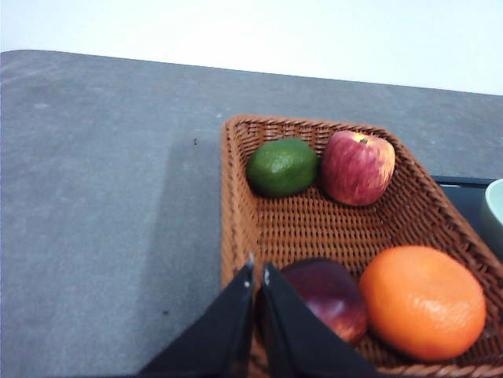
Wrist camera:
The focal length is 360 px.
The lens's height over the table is 23.6 cm.
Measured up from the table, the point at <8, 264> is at 0.0 cm.
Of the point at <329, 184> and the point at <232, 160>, the point at <232, 160> is higher.
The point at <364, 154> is 7.8 cm above the table.
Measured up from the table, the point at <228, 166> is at 6.4 cm.
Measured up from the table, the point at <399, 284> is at 6.6 cm.
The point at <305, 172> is 4.8 cm above the table.
